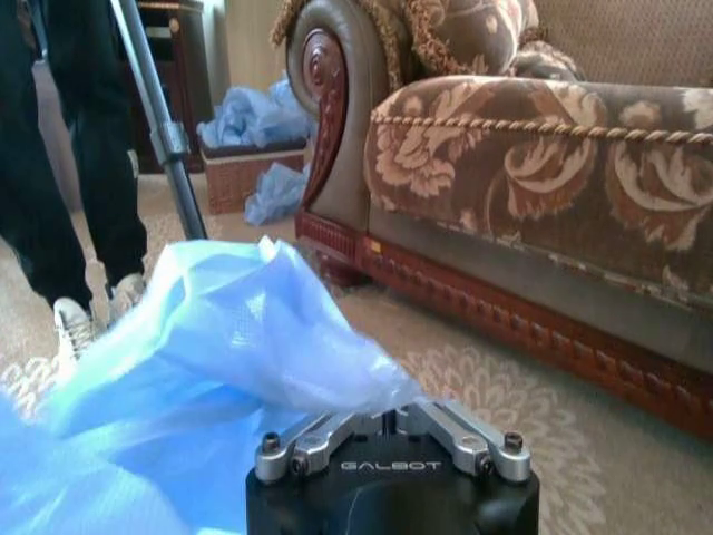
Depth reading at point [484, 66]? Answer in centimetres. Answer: The estimated depth of point [484, 66] from the camera is 82.9 centimeters.
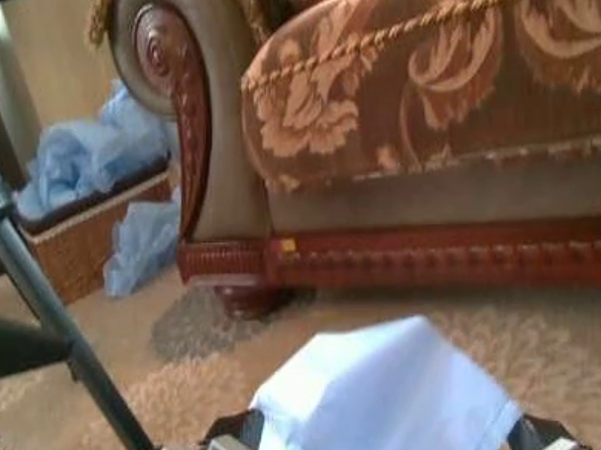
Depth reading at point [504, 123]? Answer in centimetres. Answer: The estimated depth of point [504, 123] from the camera is 66.5 centimeters.
